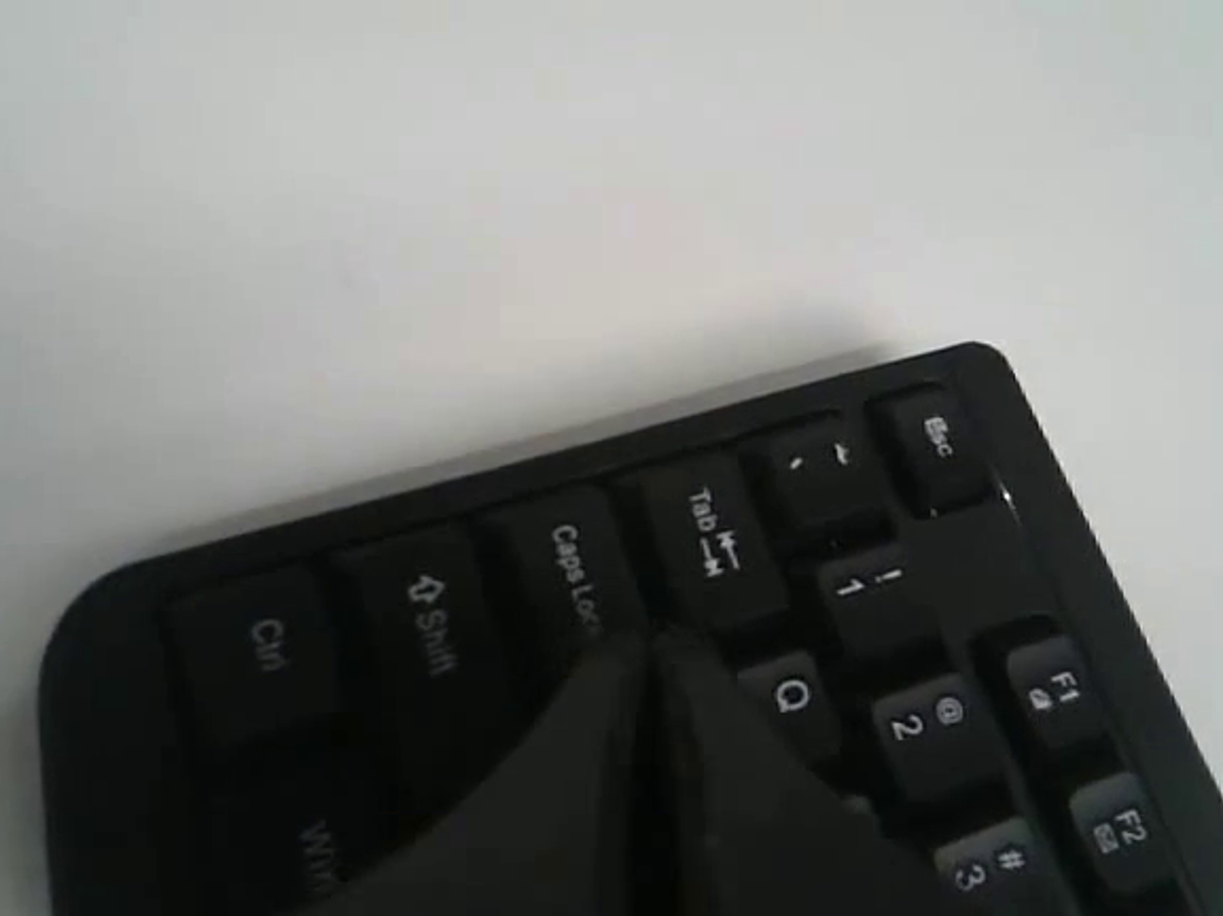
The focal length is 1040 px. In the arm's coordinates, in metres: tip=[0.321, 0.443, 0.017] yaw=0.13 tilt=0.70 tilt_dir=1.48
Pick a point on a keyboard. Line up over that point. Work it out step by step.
Keyboard: at (270, 700)
Spot straight below the gripper: (607, 768)
Error right in the image ≈ -0.043 m
Error up in the image ≈ 0.007 m
Image right, in the arm's axes = (cos(yaw), sin(yaw)) = (cos(0.13), sin(0.13)) = (0.992, 0.130)
Image up, in the arm's axes = (-sin(yaw), cos(yaw)) = (-0.130, 0.992)
Move = error right × image right + error up × image up = -0.043 × (0.992, 0.130) + 0.007 × (-0.130, 0.992) = (-0.044, 0.001) m
Goal = tip + move = (0.321, 0.443) + (-0.044, 0.001) = (0.277, 0.444) m
Distance to move = √((-0.044)² + 0.001²) = 0.044 m
Already lined up (within 0.02 m)? 0.044 ≥ 0.02, so no
